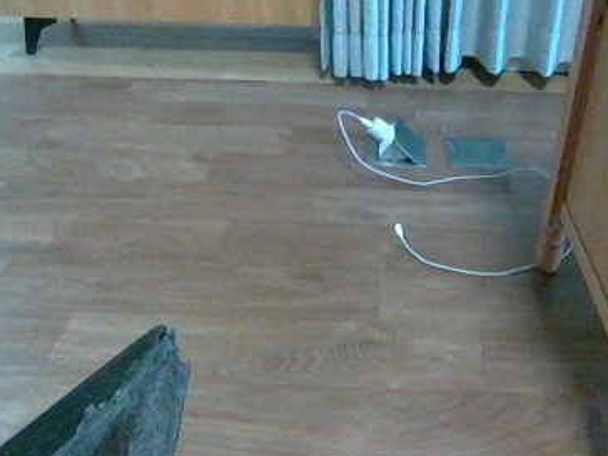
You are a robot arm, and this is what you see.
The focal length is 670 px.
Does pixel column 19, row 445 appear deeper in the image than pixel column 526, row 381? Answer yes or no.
No.

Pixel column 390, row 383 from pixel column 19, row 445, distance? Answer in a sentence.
The vector from pixel column 390, row 383 to pixel column 19, row 445 has a length of 761 mm.

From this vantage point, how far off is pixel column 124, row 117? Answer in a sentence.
Measured from the camera, pixel column 124, row 117 is 1413 mm away.

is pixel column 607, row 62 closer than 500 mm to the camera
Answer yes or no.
No.

